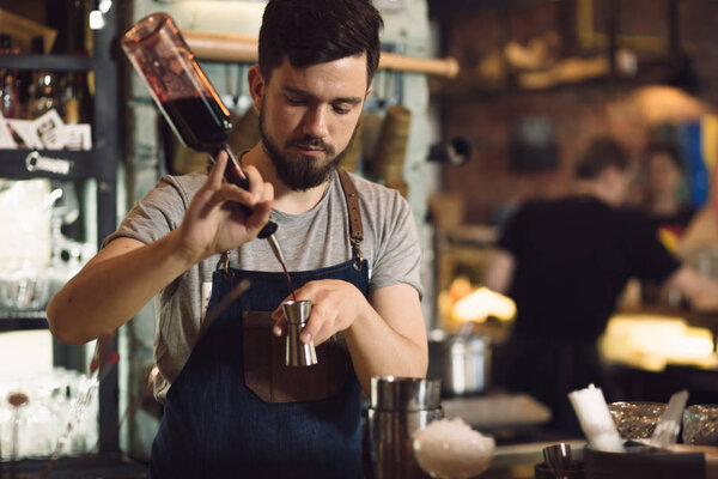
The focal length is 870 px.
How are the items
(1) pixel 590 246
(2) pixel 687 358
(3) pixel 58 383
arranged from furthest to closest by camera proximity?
(2) pixel 687 358, (1) pixel 590 246, (3) pixel 58 383

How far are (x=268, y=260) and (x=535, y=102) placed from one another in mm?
6025

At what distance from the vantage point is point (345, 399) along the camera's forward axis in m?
1.78

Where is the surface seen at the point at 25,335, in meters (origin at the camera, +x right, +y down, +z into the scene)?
(-1.10, 0.32, 2.87)

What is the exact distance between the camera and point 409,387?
127 cm

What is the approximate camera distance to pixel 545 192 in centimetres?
739

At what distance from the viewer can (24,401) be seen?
3.28 ft

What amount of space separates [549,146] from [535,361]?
3.21m

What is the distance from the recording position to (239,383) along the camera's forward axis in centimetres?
172

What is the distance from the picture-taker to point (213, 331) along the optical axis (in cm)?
174

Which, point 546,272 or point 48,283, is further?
point 546,272

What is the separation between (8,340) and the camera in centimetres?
286

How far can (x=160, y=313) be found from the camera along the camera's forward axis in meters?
1.76

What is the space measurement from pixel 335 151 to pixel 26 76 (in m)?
1.46

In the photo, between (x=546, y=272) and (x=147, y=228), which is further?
(x=546, y=272)

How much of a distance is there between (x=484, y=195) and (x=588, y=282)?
358cm

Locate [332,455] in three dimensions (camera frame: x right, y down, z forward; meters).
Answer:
(-0.05, 0.43, 1.74)

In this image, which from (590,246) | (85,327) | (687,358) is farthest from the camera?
(687,358)

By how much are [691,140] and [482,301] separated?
283 centimetres

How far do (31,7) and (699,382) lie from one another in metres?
3.33

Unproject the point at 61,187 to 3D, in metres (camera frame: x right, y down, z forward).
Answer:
(-0.94, -0.16, 2.74)

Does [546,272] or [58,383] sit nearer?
[58,383]

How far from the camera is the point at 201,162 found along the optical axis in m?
2.69
